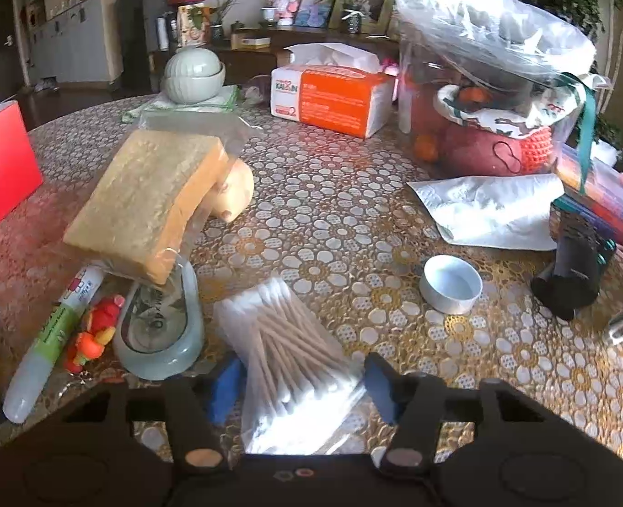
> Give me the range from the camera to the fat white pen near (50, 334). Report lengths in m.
approx. 0.146m
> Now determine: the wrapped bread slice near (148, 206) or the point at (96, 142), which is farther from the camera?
the point at (96, 142)
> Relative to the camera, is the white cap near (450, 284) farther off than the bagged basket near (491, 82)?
no
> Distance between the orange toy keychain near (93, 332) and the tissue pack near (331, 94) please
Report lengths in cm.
approx. 32.9cm
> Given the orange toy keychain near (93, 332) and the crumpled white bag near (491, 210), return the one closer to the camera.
the orange toy keychain
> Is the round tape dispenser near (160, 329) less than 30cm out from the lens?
yes
